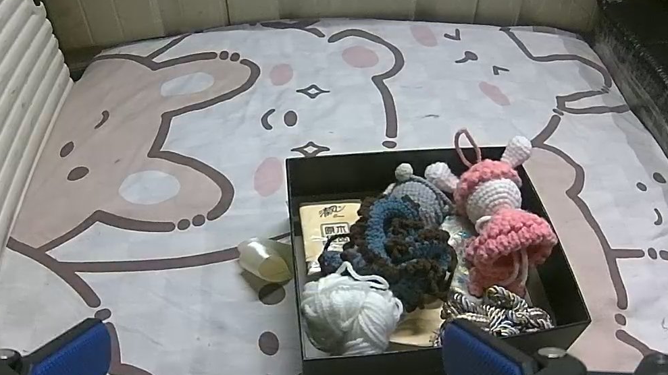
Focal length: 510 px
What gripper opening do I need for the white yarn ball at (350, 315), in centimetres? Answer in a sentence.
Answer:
The span of the white yarn ball at (350, 315) from edge to edge is 5.8 cm.
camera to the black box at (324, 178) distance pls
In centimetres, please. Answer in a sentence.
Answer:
The black box at (324, 178) is at a depth of 41.3 cm.
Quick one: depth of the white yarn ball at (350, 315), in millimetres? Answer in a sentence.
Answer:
In this image, the depth of the white yarn ball at (350, 315) is roughly 288 mm.
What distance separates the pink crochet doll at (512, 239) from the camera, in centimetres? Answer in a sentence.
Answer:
The pink crochet doll at (512, 239) sits 31.3 cm from the camera.
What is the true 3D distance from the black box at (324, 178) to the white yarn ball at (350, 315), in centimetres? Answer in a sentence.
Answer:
Measured point to point, the black box at (324, 178) and the white yarn ball at (350, 315) are 15.2 cm apart.
